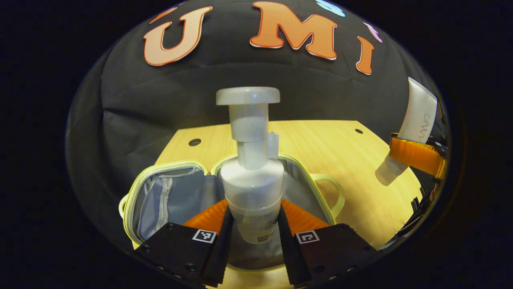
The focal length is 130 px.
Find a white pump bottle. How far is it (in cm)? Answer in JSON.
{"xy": [251, 171], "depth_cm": 9.0}
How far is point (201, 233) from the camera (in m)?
0.062
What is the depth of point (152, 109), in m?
0.421
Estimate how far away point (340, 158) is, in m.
0.399
